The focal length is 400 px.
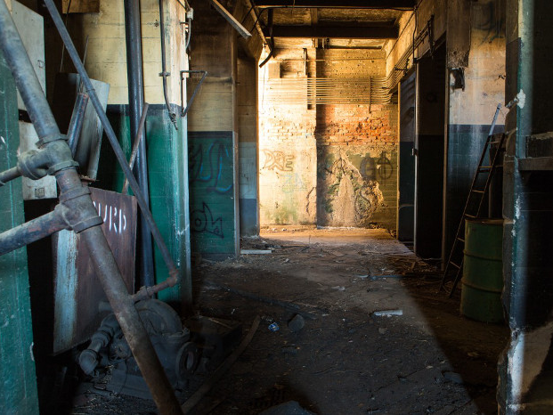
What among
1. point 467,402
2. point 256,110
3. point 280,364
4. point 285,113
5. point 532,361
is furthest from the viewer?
point 285,113

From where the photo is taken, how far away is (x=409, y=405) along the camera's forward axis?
2.78 meters

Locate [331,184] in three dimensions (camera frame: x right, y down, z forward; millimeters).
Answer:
(1622, -666, 11766)

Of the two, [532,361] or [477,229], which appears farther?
[477,229]

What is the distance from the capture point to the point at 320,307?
184 inches

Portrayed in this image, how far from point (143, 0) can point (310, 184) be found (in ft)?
26.0

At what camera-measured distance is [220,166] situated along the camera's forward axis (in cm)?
728

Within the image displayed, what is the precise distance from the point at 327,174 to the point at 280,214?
70.0 inches

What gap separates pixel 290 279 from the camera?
19.7ft

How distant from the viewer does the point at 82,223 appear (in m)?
1.19

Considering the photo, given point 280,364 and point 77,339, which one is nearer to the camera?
point 77,339

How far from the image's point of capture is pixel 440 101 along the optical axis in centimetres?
732

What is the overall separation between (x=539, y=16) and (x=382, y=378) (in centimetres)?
262

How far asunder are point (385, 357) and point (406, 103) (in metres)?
6.90

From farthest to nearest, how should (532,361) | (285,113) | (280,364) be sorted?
(285,113) > (280,364) > (532,361)

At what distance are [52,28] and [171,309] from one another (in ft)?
10.1

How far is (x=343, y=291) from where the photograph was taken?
535cm

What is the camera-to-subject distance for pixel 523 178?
2.11 metres

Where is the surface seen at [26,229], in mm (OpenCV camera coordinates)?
(-798, 70, 1287)

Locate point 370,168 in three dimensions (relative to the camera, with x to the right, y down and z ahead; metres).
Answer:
(2.76, -1.13, 11.71)

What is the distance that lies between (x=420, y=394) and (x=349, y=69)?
10123 mm

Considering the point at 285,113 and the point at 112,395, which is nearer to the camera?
the point at 112,395

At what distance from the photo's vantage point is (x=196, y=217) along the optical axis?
740 cm
